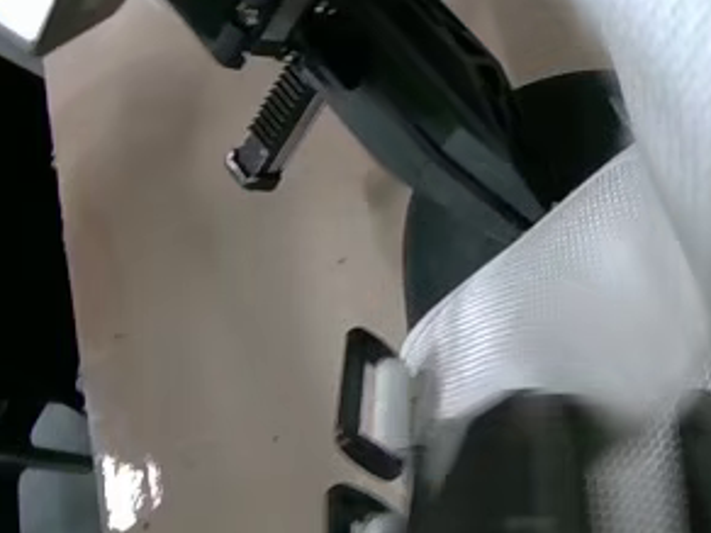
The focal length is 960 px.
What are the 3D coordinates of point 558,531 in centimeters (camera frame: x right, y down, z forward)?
(1.5, 1.9, 6.6)

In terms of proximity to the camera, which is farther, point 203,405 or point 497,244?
point 203,405

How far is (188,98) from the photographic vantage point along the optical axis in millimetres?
344

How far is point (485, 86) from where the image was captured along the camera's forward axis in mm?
191

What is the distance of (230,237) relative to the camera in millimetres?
301

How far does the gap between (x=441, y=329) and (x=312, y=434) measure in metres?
0.089

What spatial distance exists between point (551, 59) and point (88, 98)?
0.731 ft

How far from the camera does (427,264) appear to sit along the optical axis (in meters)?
0.209

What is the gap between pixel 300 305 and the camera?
0.267 meters

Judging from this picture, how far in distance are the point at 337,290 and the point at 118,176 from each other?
134 millimetres

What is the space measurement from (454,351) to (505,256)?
18 millimetres

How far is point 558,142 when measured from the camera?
0.623 feet

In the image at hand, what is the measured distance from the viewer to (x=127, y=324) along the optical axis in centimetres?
32.5

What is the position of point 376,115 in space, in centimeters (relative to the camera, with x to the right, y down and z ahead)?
(0.5, -3.1, 20.0)

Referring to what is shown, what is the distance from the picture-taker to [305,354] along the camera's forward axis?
259mm

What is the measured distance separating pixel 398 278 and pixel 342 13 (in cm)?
7.1

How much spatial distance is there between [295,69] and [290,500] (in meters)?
0.105

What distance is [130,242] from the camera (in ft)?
1.117

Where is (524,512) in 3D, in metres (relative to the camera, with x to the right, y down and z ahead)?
(0.013, 0.018, 0.069)

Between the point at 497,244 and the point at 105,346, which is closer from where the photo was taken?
the point at 497,244
